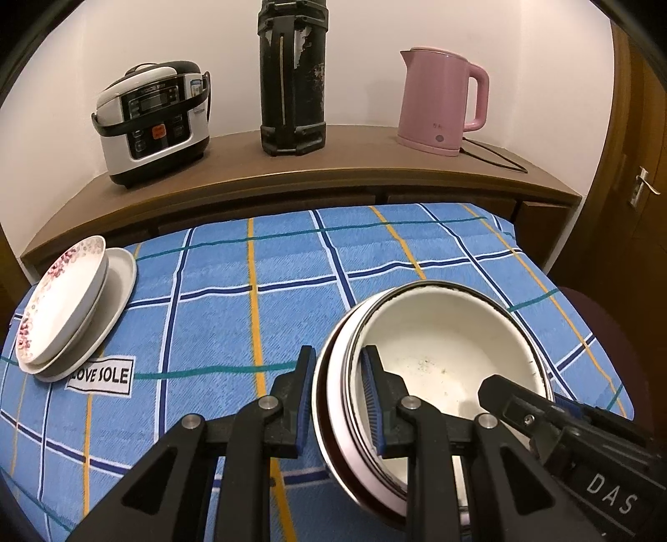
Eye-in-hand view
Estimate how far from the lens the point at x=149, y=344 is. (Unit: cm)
Somewhere near 16.9cm.
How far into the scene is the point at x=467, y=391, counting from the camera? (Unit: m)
I'd say 0.133m.
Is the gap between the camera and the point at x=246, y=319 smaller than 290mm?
yep
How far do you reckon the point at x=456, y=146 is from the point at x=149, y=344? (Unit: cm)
Around 59.1cm, point to point.
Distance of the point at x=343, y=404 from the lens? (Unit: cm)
It's about 8.0cm away.
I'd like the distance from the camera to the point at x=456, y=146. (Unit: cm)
It's about 43.2cm away.
